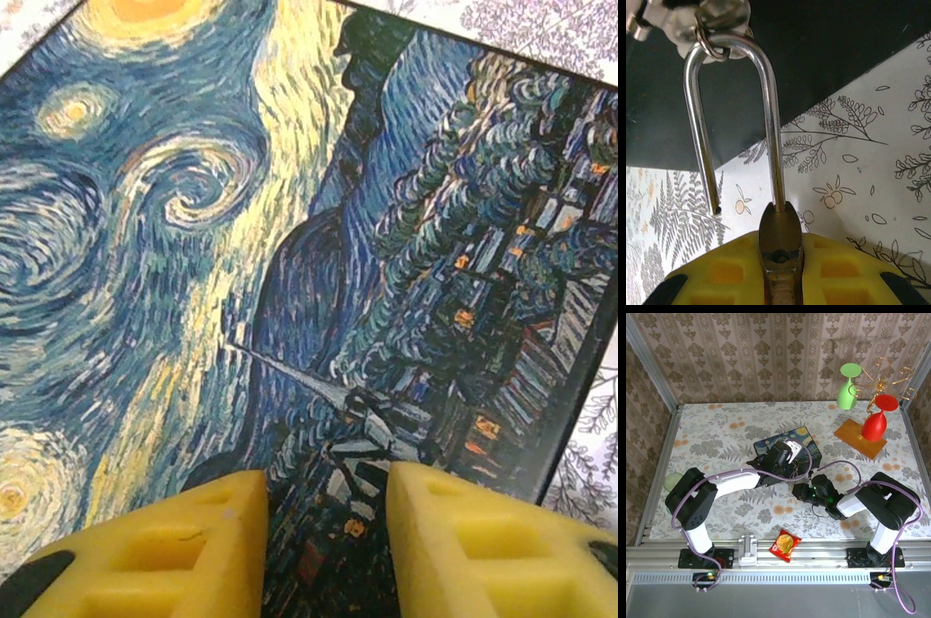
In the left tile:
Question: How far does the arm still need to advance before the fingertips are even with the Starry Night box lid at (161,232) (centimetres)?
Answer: 5.0

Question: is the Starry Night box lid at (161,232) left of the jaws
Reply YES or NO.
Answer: YES.

